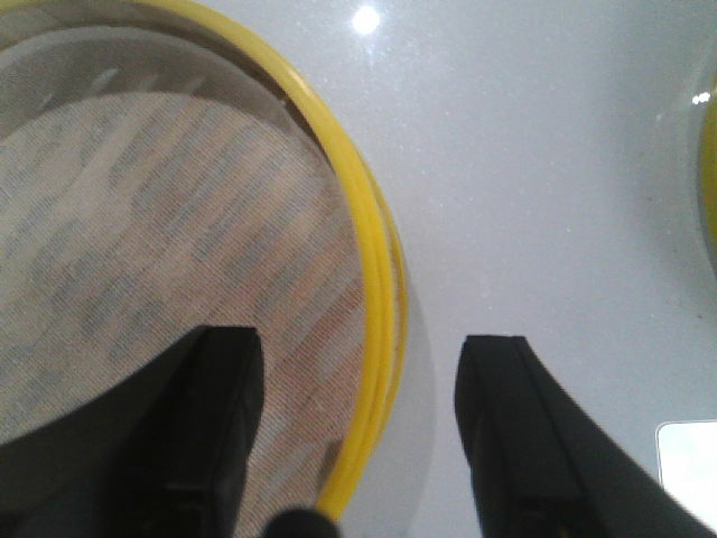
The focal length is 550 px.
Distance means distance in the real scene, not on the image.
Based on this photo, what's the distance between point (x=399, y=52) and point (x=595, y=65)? about 7.8 cm
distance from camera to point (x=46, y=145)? about 22.8 cm
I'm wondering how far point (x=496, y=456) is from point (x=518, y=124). about 16.6 cm
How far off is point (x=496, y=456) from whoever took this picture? about 8.2 cm
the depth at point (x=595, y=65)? about 21.9 cm
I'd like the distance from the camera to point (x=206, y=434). about 8.1 cm
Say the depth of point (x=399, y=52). about 23.2 cm
